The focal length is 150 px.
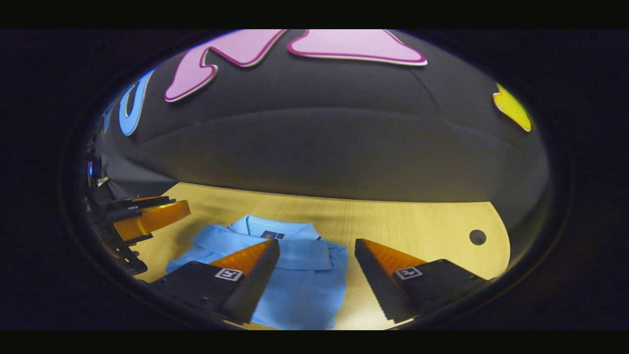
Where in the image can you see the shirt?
(300,285)

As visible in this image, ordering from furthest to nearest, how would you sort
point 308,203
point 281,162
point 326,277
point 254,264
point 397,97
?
1. point 308,203
2. point 281,162
3. point 326,277
4. point 397,97
5. point 254,264

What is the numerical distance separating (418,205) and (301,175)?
0.294 m

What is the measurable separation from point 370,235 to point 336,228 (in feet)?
0.228

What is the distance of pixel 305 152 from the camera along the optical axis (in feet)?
0.762

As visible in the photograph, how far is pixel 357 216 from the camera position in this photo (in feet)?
0.982

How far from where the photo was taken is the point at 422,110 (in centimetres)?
12.0

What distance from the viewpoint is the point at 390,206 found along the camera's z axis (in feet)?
1.021

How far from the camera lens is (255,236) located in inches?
10.56

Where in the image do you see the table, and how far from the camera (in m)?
(418, 221), 0.257 m

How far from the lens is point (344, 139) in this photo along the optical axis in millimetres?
198

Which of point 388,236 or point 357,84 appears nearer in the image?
point 357,84

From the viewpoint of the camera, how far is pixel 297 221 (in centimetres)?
30.5

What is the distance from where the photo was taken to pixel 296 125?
0.189m

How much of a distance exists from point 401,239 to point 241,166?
37.0 centimetres

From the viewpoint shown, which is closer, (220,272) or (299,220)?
(220,272)

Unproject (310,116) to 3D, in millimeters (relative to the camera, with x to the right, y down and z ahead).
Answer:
(-5, -108, 173)

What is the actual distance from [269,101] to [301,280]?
11.70 inches

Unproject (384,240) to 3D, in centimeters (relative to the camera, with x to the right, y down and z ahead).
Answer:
(12.8, 10.9, 23.7)
